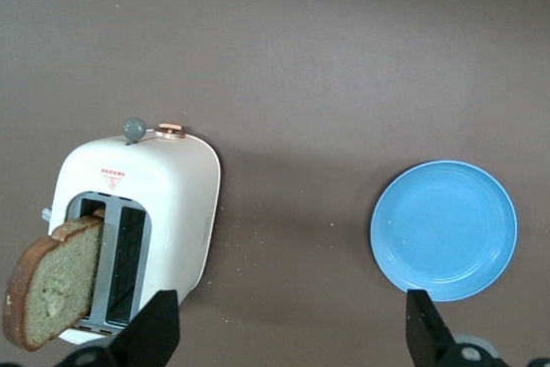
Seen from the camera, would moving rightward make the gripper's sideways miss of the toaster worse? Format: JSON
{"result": "yes"}
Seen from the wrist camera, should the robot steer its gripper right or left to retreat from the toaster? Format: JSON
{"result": "right"}
